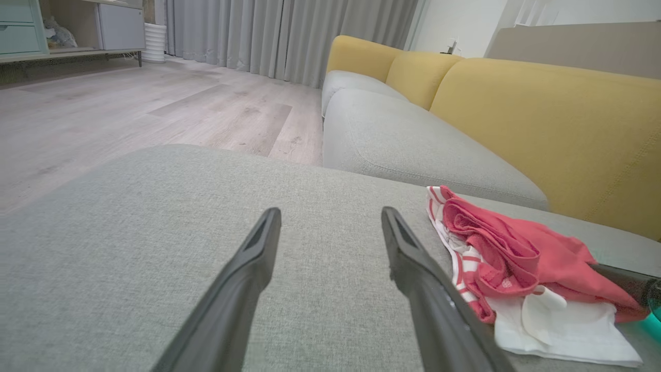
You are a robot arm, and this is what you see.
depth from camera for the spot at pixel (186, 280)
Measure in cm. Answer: 17.1 cm, roughly.
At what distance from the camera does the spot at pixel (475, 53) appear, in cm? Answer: The camera is 164.9 cm from the spot at pixel (475, 53).
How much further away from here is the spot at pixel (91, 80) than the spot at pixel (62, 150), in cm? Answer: My estimate is 73.1 cm.
